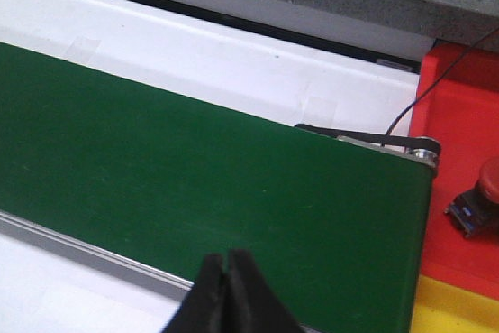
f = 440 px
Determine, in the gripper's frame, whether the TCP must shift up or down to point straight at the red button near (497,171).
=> Down.
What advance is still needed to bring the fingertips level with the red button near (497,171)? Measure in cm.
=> 21 centimetres.
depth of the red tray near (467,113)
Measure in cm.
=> 45 centimetres.
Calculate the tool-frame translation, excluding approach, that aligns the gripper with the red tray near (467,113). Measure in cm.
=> Right 24 centimetres and down 4 centimetres.
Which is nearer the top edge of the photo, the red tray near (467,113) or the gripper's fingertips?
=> The red tray near (467,113).
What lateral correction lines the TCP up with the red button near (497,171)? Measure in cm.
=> Right 20 centimetres.
